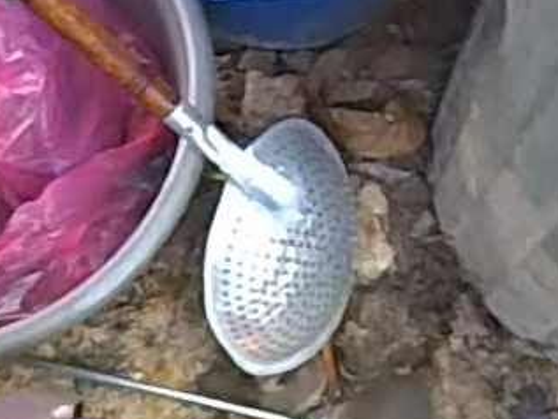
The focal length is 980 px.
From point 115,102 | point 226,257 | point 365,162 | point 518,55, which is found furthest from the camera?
point 365,162

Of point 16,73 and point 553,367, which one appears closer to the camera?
point 16,73

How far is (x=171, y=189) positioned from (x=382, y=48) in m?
0.32

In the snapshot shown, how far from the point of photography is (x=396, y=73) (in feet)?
3.07

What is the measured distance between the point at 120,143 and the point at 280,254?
0.17 m

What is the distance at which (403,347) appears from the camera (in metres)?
0.86

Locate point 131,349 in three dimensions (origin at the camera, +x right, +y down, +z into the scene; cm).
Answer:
(-12.8, 12.1, 84.2)

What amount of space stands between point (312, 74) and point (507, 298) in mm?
271

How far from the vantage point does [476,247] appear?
0.81m

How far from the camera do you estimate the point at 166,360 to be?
84.3 cm

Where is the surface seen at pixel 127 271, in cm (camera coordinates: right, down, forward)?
(-10.5, 4.3, 67.4)

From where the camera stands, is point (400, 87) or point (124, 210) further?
point (400, 87)

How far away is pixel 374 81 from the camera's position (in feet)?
3.04

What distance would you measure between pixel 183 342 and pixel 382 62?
32.0 centimetres

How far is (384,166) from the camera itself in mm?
898

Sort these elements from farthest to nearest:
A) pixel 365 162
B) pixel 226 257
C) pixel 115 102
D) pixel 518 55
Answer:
1. pixel 365 162
2. pixel 115 102
3. pixel 226 257
4. pixel 518 55

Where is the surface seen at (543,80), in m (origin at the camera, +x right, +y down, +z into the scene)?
(0.145, -0.072, 0.552)

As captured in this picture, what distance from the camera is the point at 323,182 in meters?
0.76

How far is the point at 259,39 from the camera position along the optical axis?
0.89 metres

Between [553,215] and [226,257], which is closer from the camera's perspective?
[553,215]

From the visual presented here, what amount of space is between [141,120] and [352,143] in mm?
206

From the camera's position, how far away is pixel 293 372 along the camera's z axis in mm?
821

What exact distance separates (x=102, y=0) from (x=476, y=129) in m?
0.35
